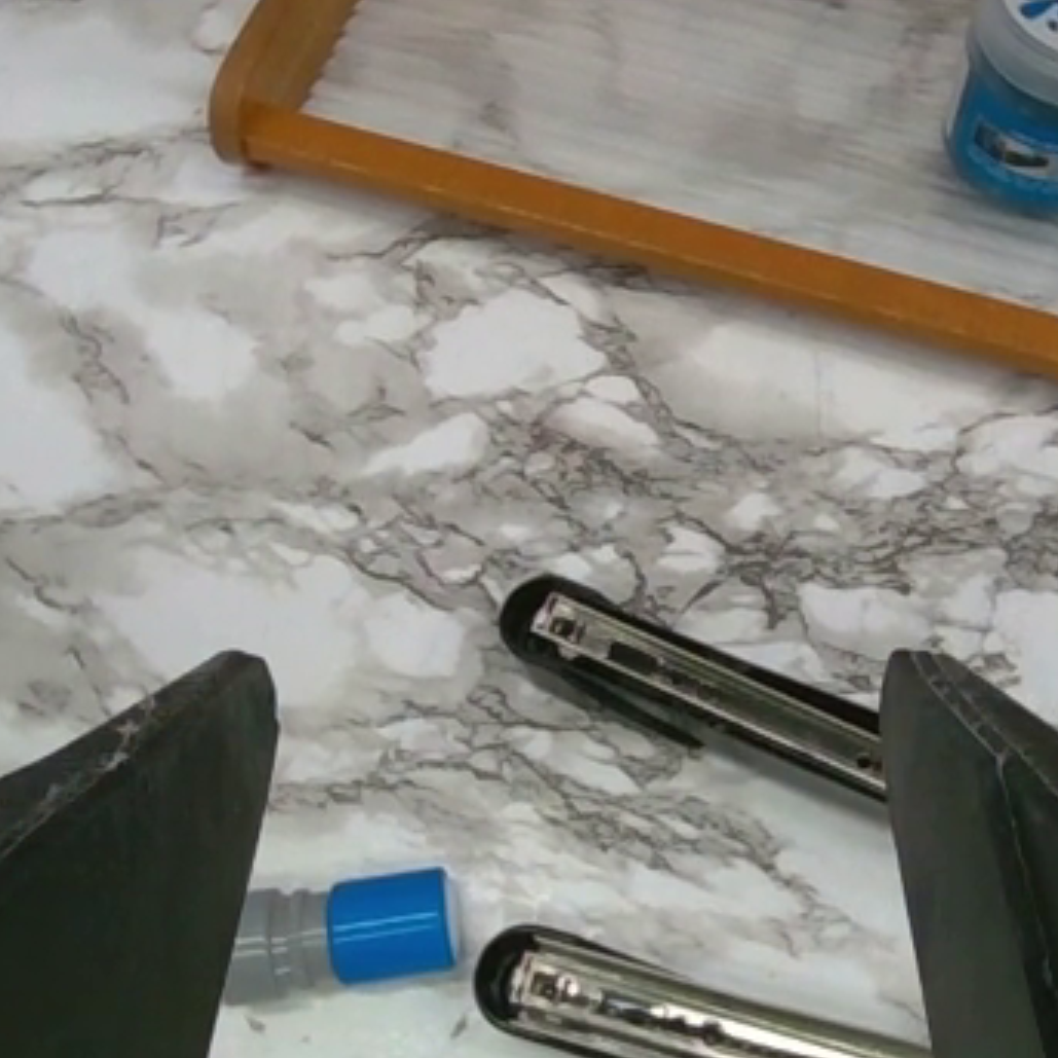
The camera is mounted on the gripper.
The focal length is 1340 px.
Q: In this image, is the small blue cap near (387, 911) narrower than 65 mm? Reply YES or NO.
A: YES
Q: How far from the camera would you say the silver channel near (603, 643) is in millimetres?
A: 373
